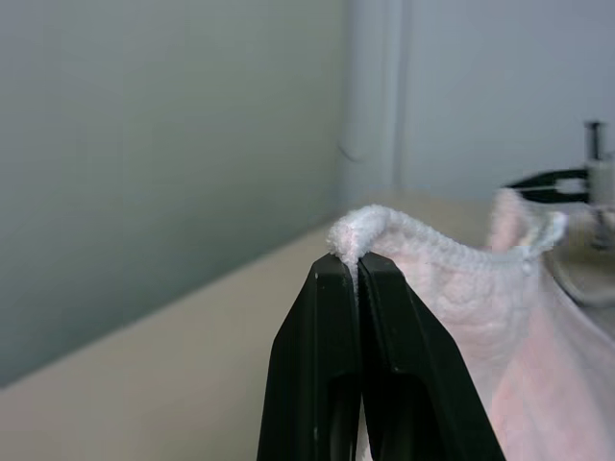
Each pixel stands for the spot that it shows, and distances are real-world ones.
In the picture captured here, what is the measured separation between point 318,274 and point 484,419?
0.120 feet

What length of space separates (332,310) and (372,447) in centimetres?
2.8

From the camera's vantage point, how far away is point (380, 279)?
0.075m

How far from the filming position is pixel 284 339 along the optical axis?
0.219 ft

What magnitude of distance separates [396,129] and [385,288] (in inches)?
36.17

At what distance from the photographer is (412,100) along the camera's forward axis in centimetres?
89.4

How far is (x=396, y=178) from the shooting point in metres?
0.973

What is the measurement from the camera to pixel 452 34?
0.819 metres

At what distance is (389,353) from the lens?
6.1 cm

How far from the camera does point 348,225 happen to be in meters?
0.100

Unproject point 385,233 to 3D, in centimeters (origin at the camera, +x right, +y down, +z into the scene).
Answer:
(2.1, 0.1, 10.4)

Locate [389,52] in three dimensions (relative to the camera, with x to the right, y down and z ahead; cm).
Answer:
(19.2, -42.1, 88.0)

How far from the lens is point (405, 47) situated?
0.865m

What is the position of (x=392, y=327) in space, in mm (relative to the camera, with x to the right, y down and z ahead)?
(15, 16, 65)

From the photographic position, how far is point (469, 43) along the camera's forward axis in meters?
0.810
